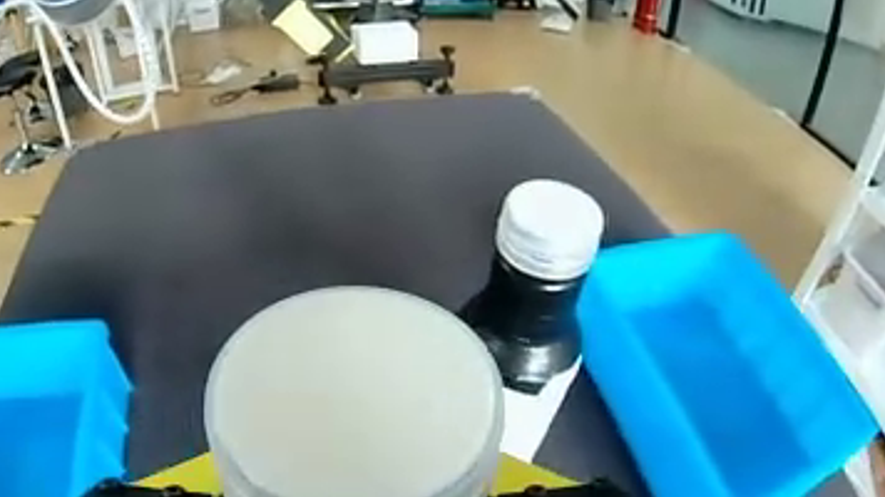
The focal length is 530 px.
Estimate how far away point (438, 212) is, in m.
0.53
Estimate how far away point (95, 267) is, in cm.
45.9
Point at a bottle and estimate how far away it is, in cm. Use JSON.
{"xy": [548, 229], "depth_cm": 18.5}
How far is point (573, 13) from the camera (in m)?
3.56
